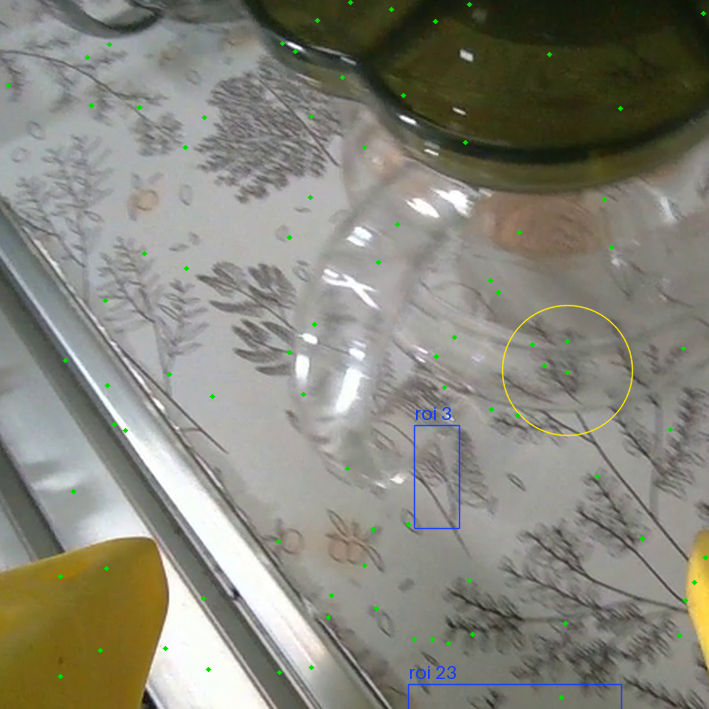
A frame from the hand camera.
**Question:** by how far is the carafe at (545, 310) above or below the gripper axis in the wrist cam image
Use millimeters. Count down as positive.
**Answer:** -5

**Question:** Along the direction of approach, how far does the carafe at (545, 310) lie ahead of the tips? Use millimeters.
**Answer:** 83

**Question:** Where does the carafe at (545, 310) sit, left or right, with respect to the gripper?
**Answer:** right

